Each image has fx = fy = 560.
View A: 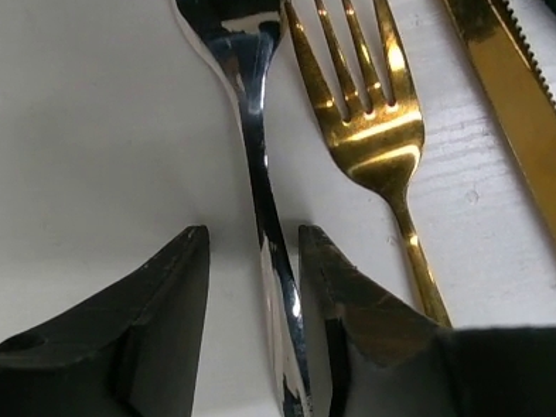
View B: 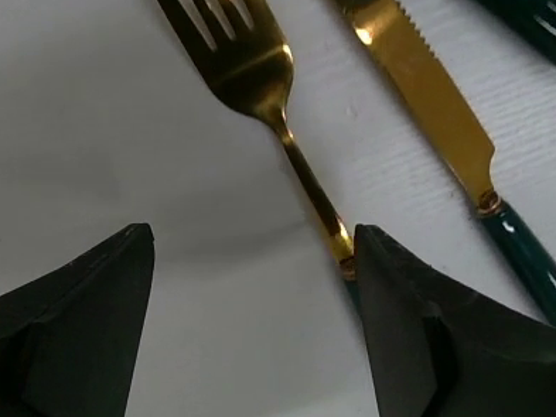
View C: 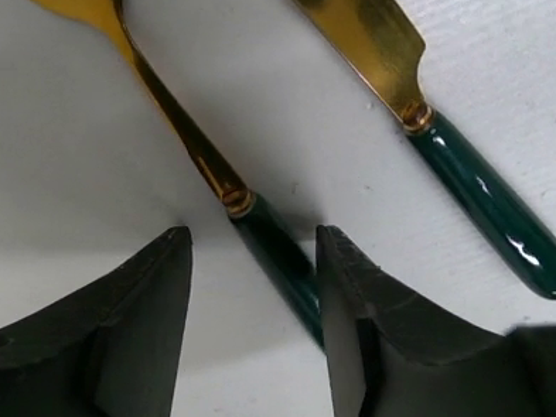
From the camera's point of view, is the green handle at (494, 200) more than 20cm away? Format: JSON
{"value": false}
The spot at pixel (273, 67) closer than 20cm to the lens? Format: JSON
{"value": true}
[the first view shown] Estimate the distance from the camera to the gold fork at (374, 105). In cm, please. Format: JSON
{"value_cm": 13.0}
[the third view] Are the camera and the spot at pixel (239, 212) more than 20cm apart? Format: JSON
{"value": false}
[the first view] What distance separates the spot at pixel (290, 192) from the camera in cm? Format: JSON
{"value_cm": 14.4}
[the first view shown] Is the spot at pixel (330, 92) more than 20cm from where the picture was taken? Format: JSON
{"value": false}
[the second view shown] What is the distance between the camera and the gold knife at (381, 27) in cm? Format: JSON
{"value_cm": 14.2}
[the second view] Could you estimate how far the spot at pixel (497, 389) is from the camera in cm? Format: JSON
{"value_cm": 5.7}
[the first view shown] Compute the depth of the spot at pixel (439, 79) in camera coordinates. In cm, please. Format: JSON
{"value_cm": 12.9}
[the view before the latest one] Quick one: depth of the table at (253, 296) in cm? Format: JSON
{"value_cm": 17.4}
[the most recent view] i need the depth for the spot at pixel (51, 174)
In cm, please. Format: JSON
{"value_cm": 13.2}
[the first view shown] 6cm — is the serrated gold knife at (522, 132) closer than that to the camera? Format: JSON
{"value": false}
